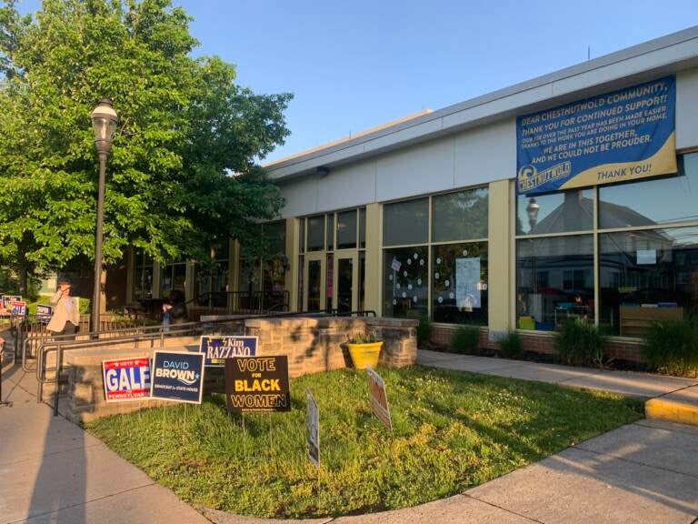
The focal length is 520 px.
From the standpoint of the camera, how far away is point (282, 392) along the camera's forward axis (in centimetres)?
551

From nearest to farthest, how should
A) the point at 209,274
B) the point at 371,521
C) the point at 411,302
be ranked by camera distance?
the point at 371,521 → the point at 411,302 → the point at 209,274

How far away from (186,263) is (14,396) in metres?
13.5

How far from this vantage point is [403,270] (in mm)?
14219

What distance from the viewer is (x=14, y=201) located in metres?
11.7

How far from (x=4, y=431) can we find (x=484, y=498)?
5.81 meters

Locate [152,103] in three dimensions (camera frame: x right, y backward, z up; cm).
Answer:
(-463, -1218, 374)

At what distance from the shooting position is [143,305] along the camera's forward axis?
20891 mm

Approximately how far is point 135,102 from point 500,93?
26.9 ft

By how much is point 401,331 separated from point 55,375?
5.71 metres

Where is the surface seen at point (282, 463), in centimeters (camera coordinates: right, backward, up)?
(-62, -477, -186)

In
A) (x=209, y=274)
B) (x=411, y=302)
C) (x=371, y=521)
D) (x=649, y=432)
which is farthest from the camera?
(x=209, y=274)

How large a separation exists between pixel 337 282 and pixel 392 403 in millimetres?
9521

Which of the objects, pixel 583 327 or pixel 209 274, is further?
pixel 209 274

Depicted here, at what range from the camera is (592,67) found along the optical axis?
9.95m

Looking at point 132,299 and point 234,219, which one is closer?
point 234,219

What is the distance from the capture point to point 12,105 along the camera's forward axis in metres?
13.2

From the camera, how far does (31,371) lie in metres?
10.4

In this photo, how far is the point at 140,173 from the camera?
1172 cm

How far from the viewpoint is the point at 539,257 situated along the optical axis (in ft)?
36.8

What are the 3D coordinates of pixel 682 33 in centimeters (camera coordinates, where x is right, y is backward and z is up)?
(566, -879, 388)

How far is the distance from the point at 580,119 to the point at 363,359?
659 centimetres

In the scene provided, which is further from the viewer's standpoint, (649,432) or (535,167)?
(535,167)
